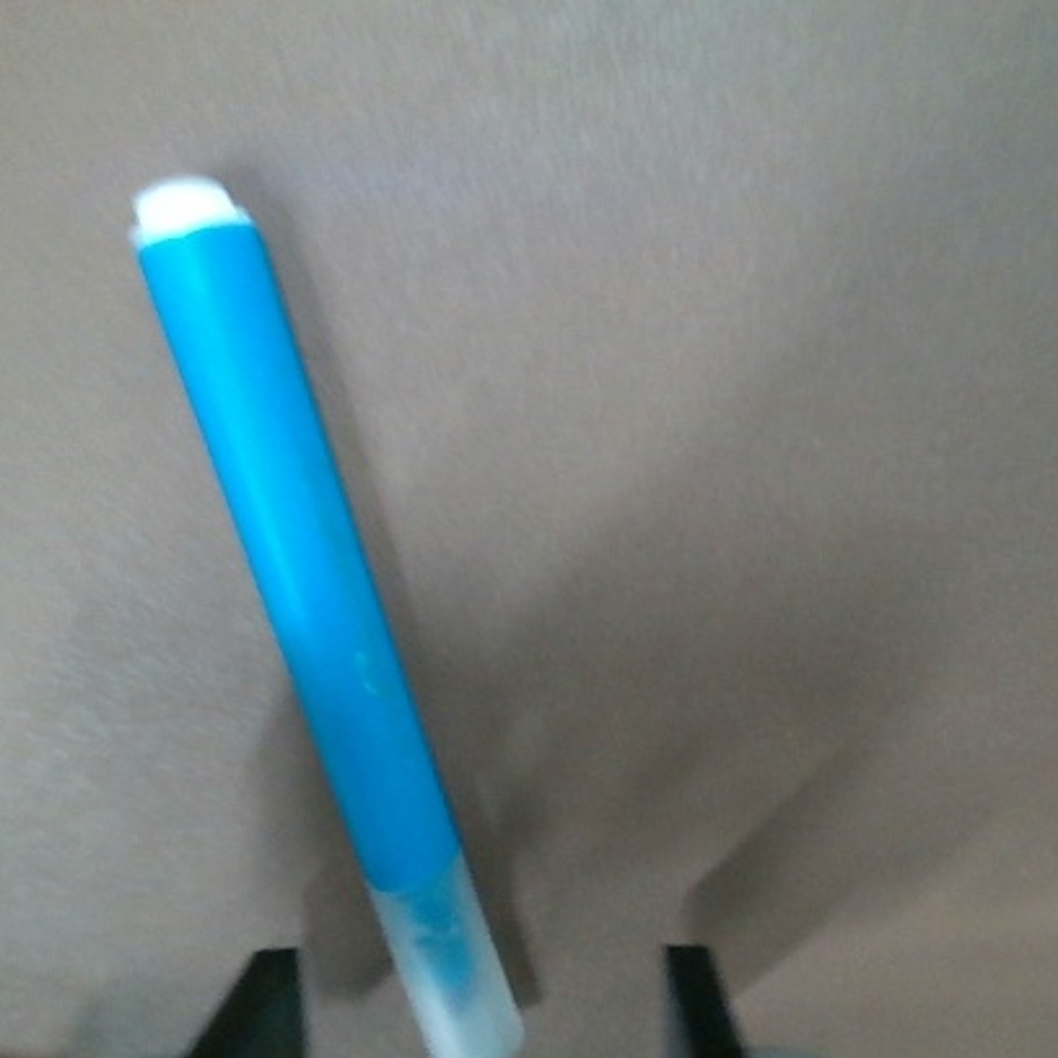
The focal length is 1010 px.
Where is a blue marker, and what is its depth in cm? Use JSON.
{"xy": [198, 245], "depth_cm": 12.1}
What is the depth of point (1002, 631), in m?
0.147
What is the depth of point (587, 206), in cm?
13.3
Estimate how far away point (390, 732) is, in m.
0.142
